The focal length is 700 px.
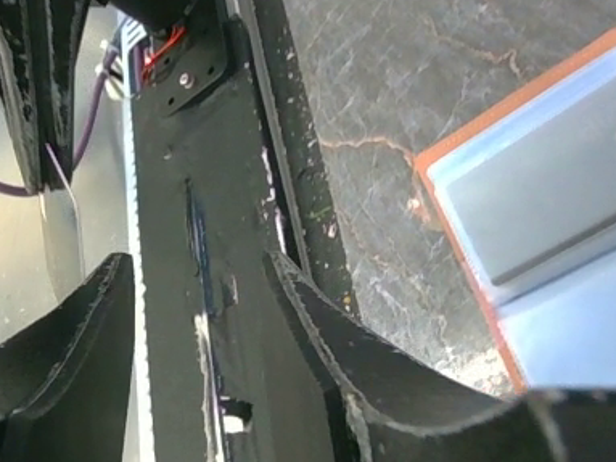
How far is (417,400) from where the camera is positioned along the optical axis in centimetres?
7.6

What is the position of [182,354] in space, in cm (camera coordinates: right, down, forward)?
(-7.5, 7.3, 41.0)

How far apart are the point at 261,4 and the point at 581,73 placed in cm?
24.1

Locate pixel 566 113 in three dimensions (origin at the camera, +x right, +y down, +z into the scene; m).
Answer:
(0.106, -0.049, 0.304)

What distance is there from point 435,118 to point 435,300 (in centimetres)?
9.2

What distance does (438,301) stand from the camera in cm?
32.5

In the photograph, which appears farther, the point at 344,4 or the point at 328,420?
the point at 344,4

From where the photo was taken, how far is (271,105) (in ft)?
1.442

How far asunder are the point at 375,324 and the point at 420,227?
0.050 meters

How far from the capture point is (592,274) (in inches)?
11.00

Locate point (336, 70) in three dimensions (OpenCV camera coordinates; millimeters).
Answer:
(16, -94, 407)

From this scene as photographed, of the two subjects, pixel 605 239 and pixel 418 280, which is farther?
pixel 418 280

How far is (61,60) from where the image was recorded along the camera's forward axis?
0.162m

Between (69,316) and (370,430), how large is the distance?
6.1 cm

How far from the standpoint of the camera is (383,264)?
0.348m

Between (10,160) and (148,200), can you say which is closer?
(148,200)

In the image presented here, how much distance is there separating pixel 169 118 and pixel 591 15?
10.97 inches

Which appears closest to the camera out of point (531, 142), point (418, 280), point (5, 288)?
point (531, 142)

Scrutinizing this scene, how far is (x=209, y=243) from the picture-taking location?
0.427 metres

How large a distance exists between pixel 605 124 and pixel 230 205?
0.213 meters

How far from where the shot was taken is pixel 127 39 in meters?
0.569

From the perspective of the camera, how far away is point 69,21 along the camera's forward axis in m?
0.159

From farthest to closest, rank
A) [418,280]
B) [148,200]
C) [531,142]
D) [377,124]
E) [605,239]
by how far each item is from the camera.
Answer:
[148,200] > [377,124] > [418,280] > [531,142] > [605,239]
